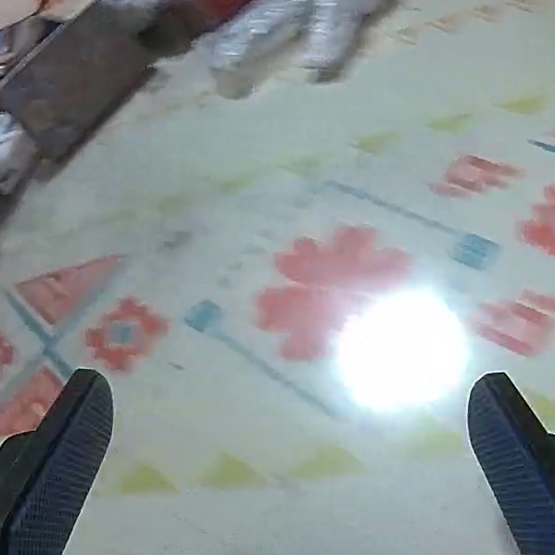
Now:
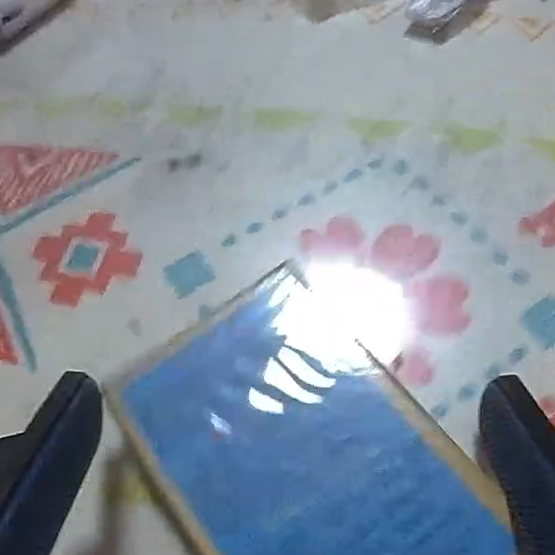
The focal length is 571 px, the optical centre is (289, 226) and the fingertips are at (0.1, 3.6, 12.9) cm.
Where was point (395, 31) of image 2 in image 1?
[301, 83]
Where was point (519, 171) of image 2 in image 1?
[422, 152]
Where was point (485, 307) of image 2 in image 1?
[421, 258]
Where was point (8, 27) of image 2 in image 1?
[6, 185]
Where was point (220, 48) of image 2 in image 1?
[173, 146]
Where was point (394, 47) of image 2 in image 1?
[303, 95]
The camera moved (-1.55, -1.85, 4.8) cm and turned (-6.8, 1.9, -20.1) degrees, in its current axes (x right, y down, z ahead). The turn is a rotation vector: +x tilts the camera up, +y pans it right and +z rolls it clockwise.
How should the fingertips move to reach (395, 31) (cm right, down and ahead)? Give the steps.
In image 1: (301, 83)
Lens distortion: too large to triangulate
Estimated depth ≈ 21.3 cm
Right of the camera ≈ 4.2 cm
Down from the camera ≈ -7.7 cm
Offset = (right, down, depth) - fingertips = (4.2, -7.7, 21.3) - (0.1, 3.6, 12.9) = (4.1, -11.3, 8.4) cm
Between the fingers? no
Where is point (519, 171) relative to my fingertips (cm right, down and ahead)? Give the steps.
In image 1: (422, 152)
Lens distortion: too large to triangulate
Estimated depth ≈ 16.5 cm
Right of the camera ≈ 7.1 cm
Down from the camera ≈ -1.7 cm
Offset = (right, down, depth) - fingertips = (7.1, -1.7, 16.5) - (0.1, 3.6, 12.9) = (7.0, -5.3, 3.6) cm
Between the fingers? no
